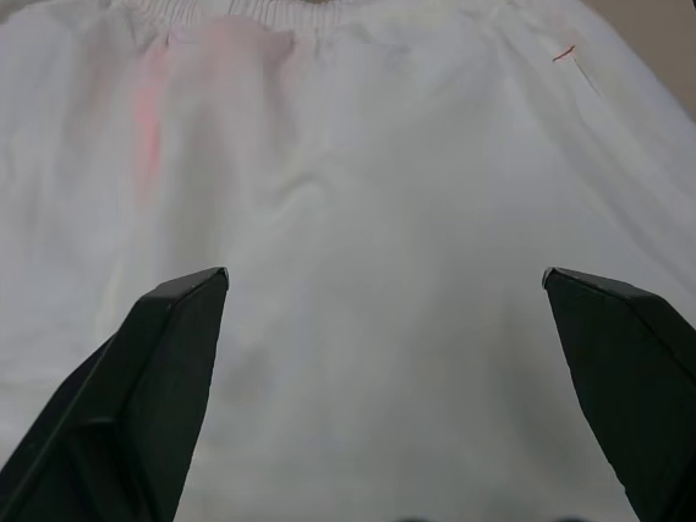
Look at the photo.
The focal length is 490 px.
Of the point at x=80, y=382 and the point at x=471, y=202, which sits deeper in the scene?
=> Probably the point at x=471, y=202.
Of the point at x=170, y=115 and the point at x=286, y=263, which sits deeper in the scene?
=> Probably the point at x=170, y=115.
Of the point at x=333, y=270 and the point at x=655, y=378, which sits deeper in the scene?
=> Probably the point at x=333, y=270.
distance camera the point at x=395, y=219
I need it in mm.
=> Approximately 188 mm.
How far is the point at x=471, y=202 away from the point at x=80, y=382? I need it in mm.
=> They're about 154 mm apart.
